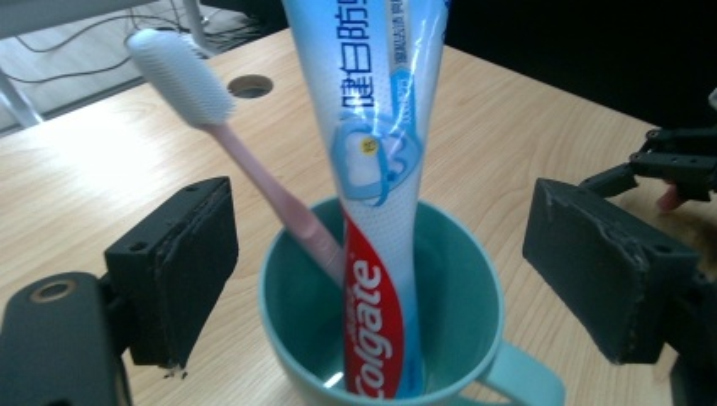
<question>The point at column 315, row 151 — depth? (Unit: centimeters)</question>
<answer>33.2</answer>
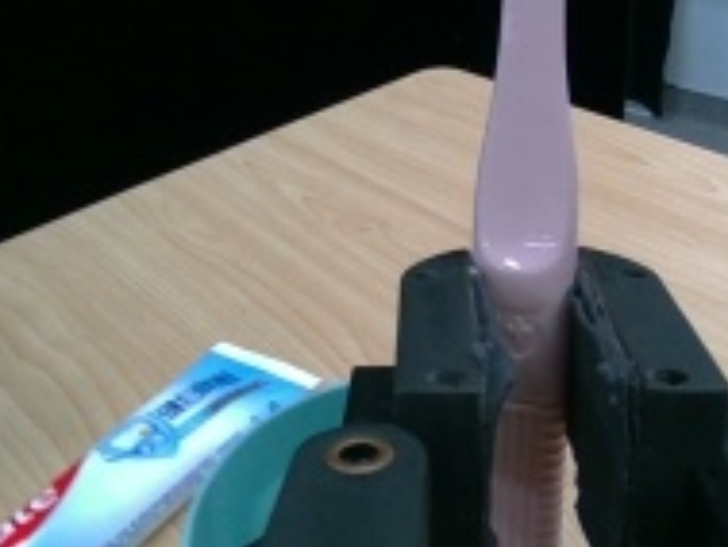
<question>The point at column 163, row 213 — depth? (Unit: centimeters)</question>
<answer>53.8</answer>
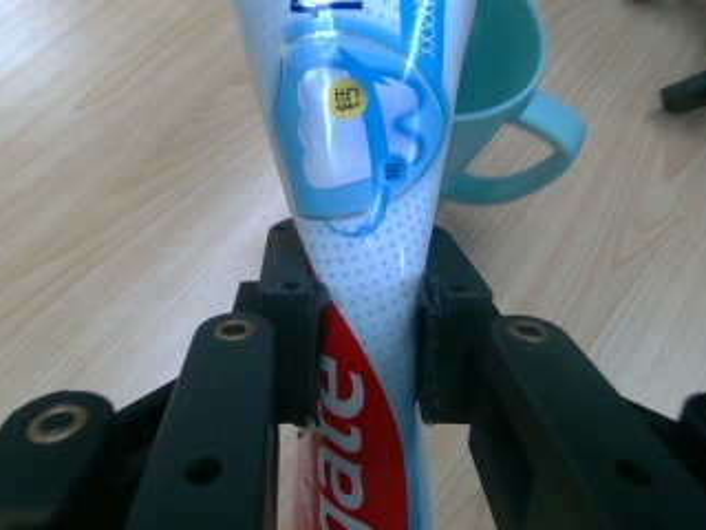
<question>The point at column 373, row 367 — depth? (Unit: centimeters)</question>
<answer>8.2</answer>
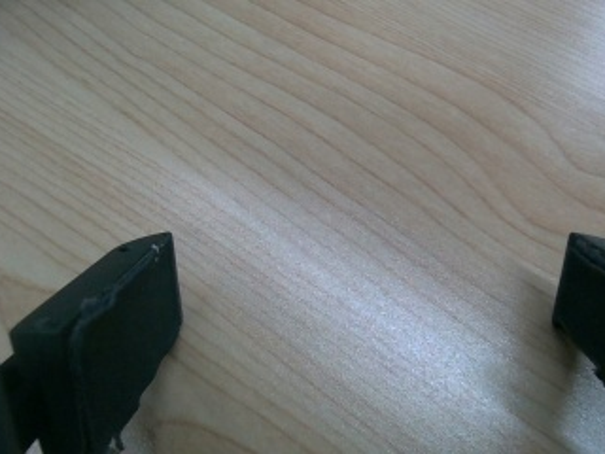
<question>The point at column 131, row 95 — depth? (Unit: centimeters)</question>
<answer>13.7</answer>
